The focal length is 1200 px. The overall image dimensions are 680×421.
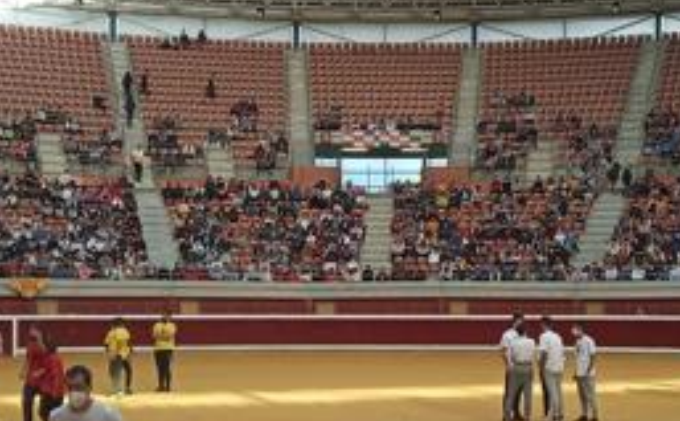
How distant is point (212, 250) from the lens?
42063mm

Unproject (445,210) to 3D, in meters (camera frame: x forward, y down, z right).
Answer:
(44.89, 0.00, 3.99)

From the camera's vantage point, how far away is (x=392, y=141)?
48.8 meters

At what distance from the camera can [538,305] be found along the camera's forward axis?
1567 inches

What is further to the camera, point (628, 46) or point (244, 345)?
point (628, 46)

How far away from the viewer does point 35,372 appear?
1606 centimetres

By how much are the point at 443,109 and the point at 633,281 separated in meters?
13.8

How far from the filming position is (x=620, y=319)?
3784 centimetres

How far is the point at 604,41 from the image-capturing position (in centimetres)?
5091

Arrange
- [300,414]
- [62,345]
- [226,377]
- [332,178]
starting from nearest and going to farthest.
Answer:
[300,414], [226,377], [62,345], [332,178]

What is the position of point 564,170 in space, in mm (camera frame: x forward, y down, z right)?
(46085, -1536, 8719)

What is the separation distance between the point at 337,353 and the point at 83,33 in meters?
20.8

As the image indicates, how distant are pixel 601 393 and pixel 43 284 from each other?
20937mm

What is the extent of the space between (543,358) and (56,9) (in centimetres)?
3780

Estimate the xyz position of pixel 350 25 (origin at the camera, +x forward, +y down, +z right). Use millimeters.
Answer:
(53719, -8280, 497)

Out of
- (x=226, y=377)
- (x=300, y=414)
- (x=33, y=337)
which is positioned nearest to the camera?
(x=33, y=337)

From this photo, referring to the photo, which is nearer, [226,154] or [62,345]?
[62,345]

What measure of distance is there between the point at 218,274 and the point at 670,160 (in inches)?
692

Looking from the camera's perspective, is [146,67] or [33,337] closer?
[33,337]

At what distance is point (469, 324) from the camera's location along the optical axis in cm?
3956

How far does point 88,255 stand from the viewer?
4078 cm

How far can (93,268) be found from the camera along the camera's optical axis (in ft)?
131

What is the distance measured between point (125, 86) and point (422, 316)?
16214 millimetres
